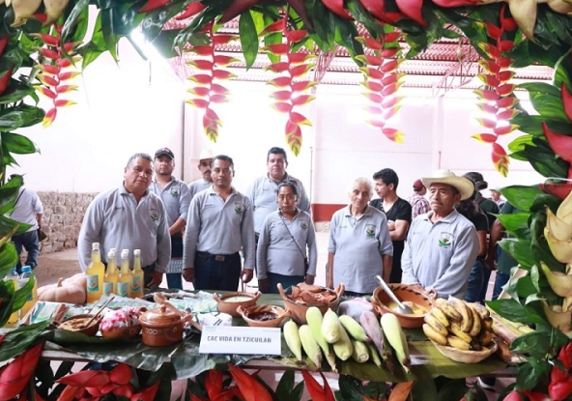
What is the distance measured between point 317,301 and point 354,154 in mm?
9759

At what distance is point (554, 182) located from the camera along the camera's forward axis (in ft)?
3.83

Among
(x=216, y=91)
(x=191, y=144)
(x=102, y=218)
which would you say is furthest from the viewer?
(x=191, y=144)

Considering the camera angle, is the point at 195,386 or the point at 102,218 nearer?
the point at 195,386

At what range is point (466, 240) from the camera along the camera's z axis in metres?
2.32

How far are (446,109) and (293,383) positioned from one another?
35.9 feet

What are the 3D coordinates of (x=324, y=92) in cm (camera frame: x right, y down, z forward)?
(113, -320, 1094)

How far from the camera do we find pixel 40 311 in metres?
1.63

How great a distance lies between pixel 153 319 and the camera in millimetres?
1389

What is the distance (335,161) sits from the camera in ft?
36.0

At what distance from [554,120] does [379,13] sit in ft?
2.19

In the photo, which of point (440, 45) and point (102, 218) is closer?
point (102, 218)

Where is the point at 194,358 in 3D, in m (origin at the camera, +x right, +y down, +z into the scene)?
(-0.32, 0.56, 1.30)

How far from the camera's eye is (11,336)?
1298 mm

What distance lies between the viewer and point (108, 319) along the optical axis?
1.39m

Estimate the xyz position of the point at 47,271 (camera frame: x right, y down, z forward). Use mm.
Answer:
(-3403, 1007, 5301)

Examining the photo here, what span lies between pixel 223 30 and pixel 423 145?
22.5 ft

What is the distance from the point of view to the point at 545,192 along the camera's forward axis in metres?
1.19

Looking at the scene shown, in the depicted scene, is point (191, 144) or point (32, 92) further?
point (191, 144)

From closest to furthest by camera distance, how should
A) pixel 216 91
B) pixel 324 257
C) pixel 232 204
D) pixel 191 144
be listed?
pixel 216 91 < pixel 232 204 < pixel 324 257 < pixel 191 144

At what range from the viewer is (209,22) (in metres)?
1.31

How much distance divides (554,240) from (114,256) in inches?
76.5

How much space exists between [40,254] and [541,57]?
23.4ft
